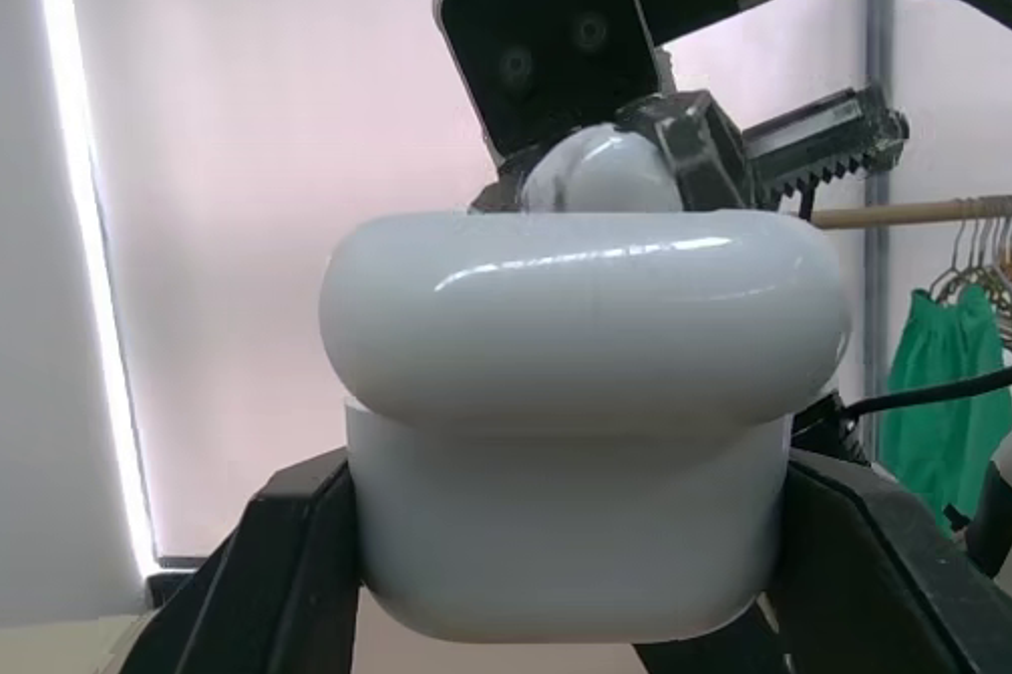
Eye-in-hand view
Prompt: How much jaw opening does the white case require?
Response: Side to side, the width of the white case is about 4.8 cm.

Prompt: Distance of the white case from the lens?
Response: In camera coordinates, the white case has a depth of 7.7 cm.

